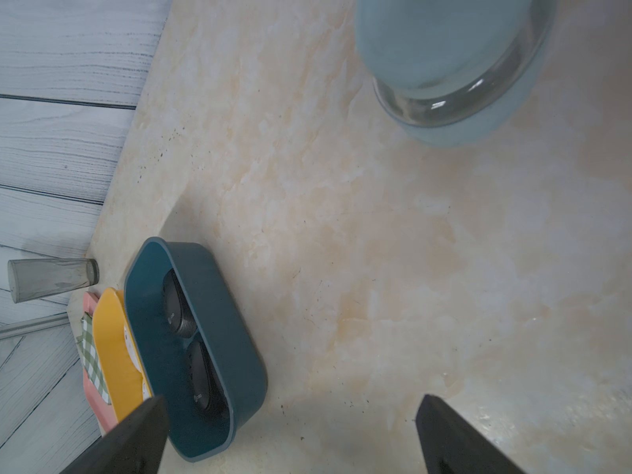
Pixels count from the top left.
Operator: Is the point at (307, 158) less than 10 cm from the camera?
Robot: no
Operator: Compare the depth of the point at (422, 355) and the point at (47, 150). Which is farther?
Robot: The point at (47, 150) is further.
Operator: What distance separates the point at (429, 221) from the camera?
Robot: It's 20.7 cm away.
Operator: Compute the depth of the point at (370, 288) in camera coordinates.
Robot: I'd say 23.3 cm.
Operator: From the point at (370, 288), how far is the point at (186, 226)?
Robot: Close to 28.0 cm.
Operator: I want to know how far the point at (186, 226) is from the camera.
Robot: It's about 37.3 cm away.
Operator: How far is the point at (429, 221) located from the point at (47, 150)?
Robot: Straight line: 59.5 cm.
